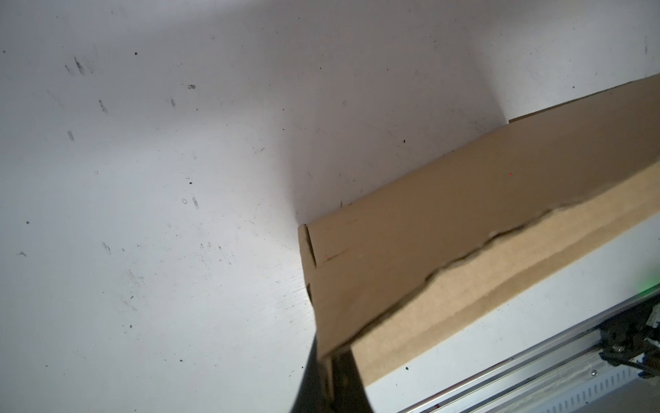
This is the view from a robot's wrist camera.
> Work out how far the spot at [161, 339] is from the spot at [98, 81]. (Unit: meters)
0.258 meters.
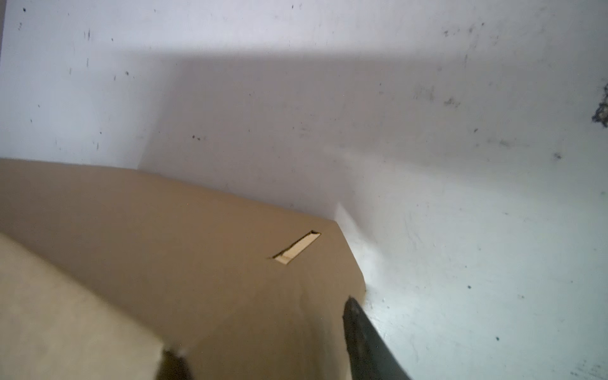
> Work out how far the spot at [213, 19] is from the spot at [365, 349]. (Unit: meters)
0.322 meters.
